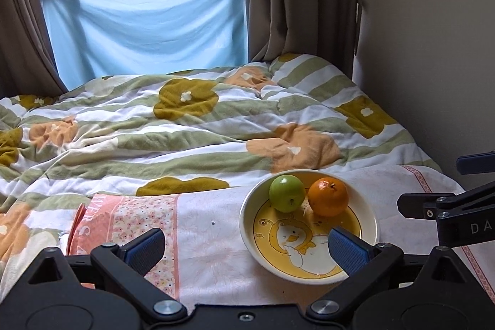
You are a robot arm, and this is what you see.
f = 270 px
Input: To pick up the green apple, how wide is it across?
Output: About 5.2 cm.
Input: distance camera the green apple
Output: 37.3 cm, roughly.
Input: The orange at pixel <327, 195> is how far from the bowl at pixel <301, 260>?
Output: About 9.7 cm apart.
